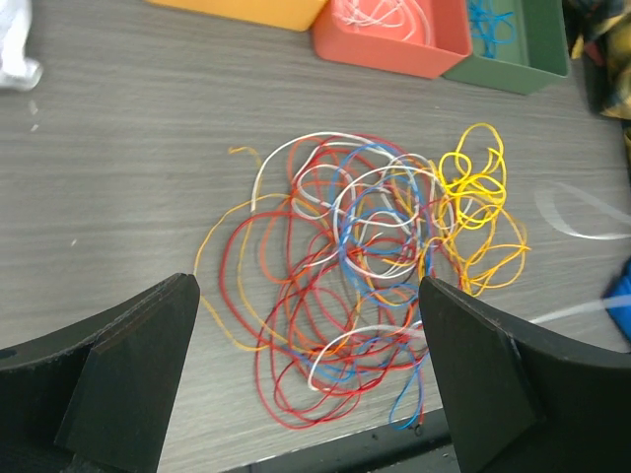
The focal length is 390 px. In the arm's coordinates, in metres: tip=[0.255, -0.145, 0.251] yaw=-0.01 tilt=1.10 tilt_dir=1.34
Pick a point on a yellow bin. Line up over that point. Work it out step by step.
Yellow bin: pixel (294, 15)
Spot straight below the gripper: (210, 299)
Error right in the image ≈ 0.066 m
Error up in the image ≈ 0.295 m
Image right, in the arm's axes = (cos(yaw), sin(yaw)) = (cos(-0.01), sin(-0.01)) = (1.000, -0.010)
Image up, in the arm's axes = (-sin(yaw), cos(yaw)) = (0.010, 1.000)
Move = error right · image right + error up · image up = 0.066 · (1.000, -0.010) + 0.295 · (0.010, 1.000) = (0.069, 0.294) m
Goal = tip + move = (0.255, -0.145) + (0.069, 0.294) = (0.324, 0.149) m
Length of the move = √(0.069² + 0.294²) = 0.302 m
Already lined up (within 0.02 m)? 0.302 ≥ 0.02, so no
